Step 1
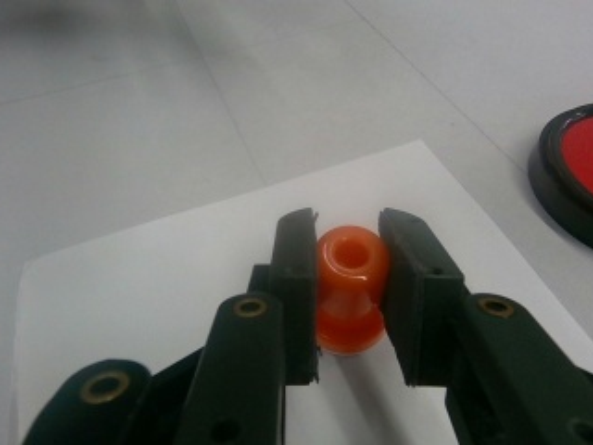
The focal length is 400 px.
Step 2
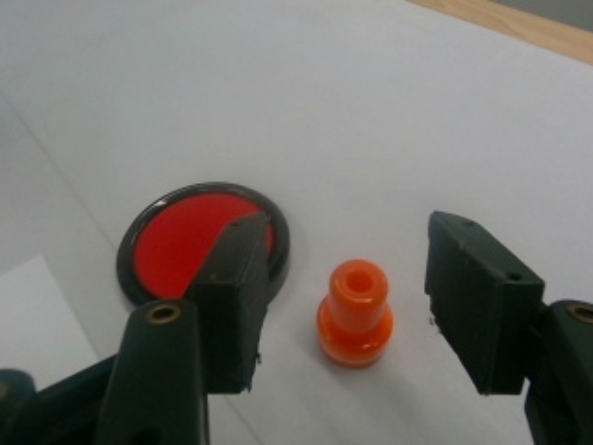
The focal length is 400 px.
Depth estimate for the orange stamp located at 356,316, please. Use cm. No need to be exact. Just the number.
12
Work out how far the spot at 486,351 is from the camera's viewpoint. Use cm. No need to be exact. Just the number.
7
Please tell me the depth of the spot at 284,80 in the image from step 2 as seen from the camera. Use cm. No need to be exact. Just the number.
27
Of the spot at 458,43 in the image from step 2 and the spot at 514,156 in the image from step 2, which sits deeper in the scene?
spot at 458,43 in the image from step 2
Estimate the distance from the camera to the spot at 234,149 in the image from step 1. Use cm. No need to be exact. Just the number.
16
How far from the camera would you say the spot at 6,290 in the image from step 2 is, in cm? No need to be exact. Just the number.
17
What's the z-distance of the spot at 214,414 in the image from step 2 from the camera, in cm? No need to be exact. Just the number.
13
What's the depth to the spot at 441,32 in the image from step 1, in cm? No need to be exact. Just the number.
21
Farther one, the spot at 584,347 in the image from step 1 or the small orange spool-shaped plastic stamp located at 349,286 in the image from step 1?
spot at 584,347 in the image from step 1
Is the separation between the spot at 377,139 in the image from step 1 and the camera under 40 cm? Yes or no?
Yes.
